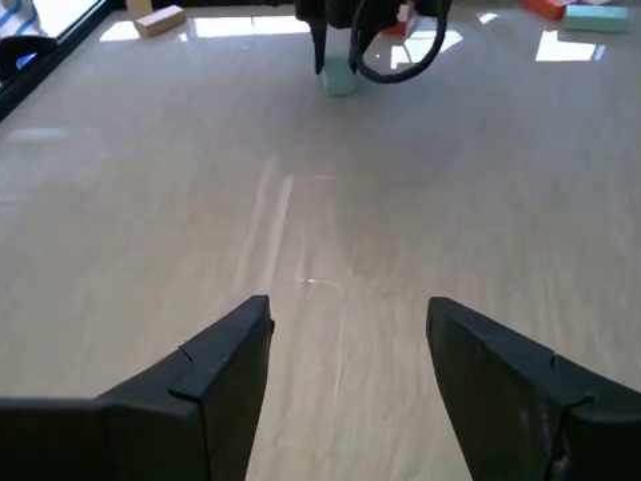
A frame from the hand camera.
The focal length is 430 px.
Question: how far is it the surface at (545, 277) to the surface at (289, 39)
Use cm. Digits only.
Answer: 40.7

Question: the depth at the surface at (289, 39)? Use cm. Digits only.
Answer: 53.0

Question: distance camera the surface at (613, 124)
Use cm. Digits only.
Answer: 38.5

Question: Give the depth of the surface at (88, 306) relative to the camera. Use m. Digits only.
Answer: 0.294

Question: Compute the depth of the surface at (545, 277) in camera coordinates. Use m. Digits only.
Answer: 0.290

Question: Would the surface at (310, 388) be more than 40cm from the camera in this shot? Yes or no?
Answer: no

